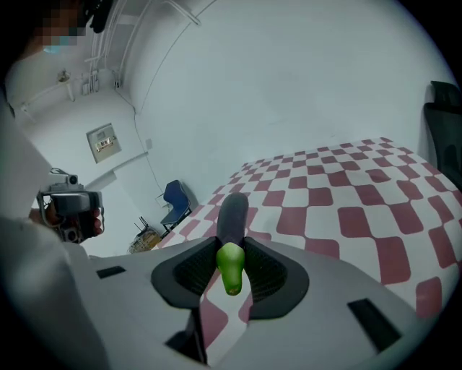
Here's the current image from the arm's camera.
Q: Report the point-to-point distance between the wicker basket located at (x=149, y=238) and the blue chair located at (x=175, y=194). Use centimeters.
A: 92.0
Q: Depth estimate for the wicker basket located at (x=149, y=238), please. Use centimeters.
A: 145.0
